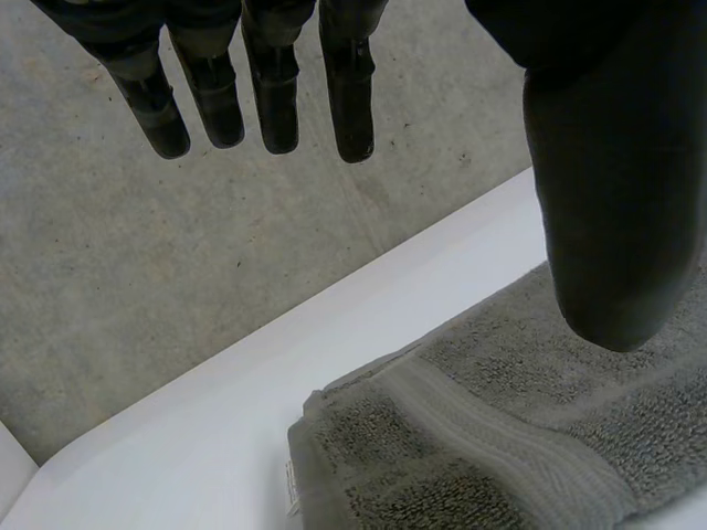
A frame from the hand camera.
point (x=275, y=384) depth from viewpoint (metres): 0.432
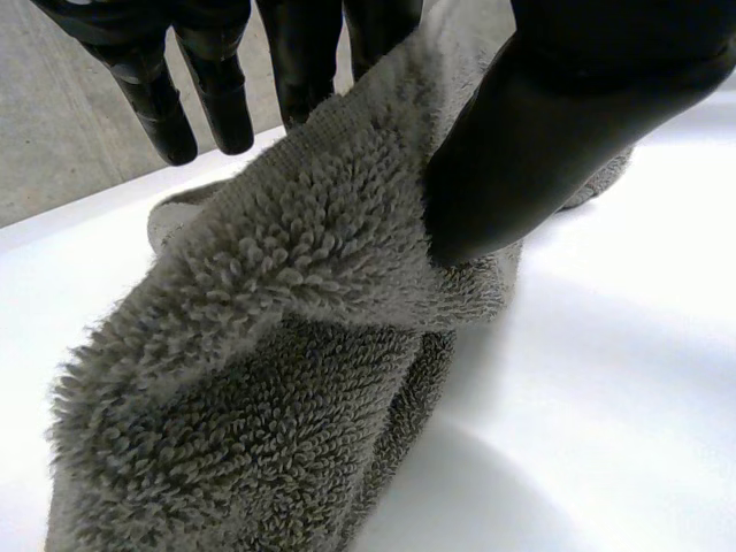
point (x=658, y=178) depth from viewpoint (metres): 0.348
